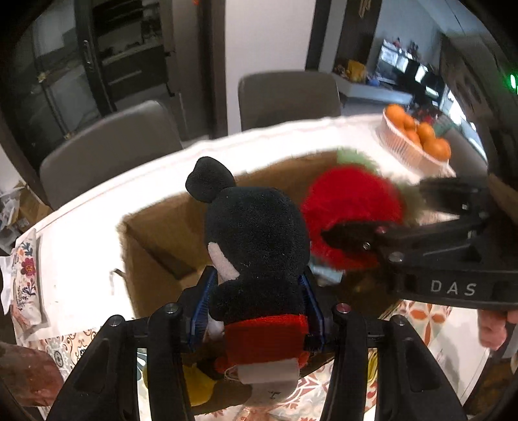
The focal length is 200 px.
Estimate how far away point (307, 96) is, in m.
0.499
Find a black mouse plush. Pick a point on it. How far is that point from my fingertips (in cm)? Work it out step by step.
Where the fingertips would meet: pixel (256, 272), depth ≈ 13.1 cm
Black mouse plush: pixel (256, 233), depth ≈ 9.3 cm
Ahead = object depth - fingertip depth = 9.3 - 13.1 = -3.8 cm
Right of the fingertips ≈ 0.0 cm
Down from the fingertips ≈ -2.9 cm
Straight-line distance = √(ahead² + right² + down²) = √((-3.8)² + 0.0² + (-2.9)²) = 4.8 cm
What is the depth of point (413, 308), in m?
0.240
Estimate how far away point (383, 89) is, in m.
1.949
